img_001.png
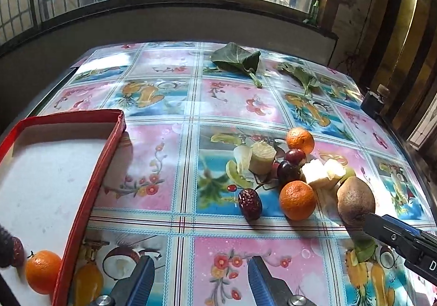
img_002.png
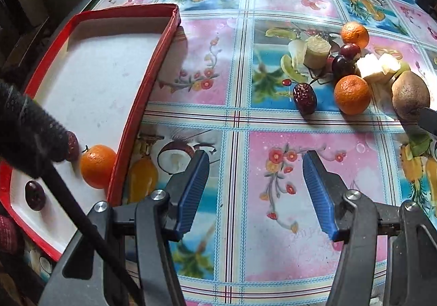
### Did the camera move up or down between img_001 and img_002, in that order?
down

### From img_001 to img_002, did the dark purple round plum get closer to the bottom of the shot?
no

